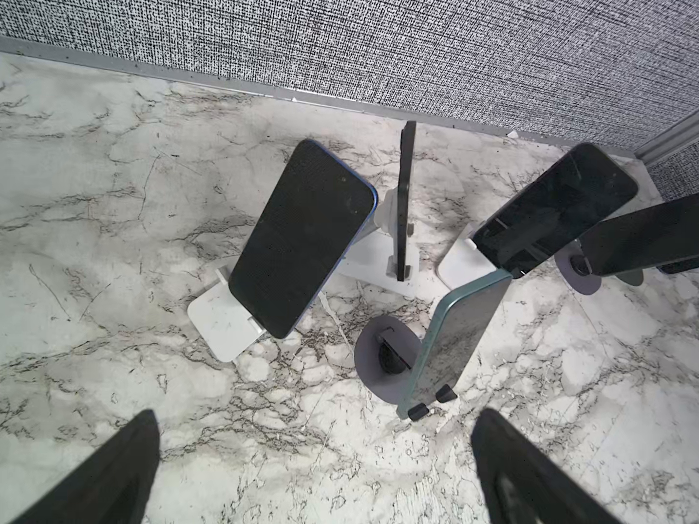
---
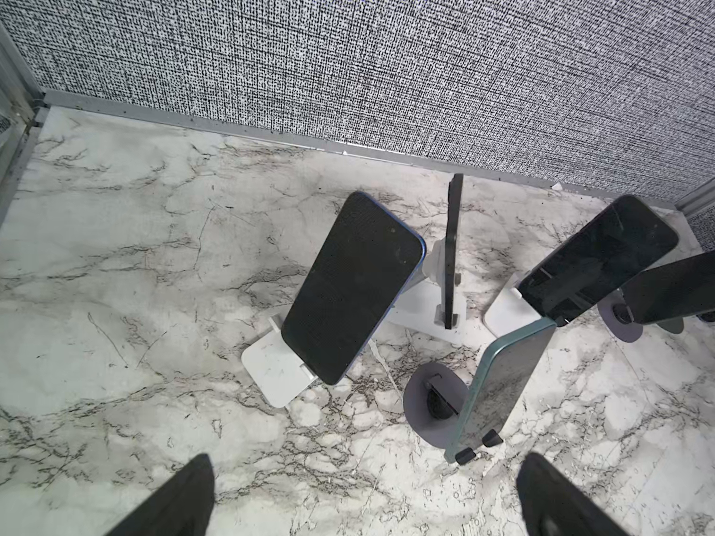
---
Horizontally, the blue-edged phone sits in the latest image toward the right.
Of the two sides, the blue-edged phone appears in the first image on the right.
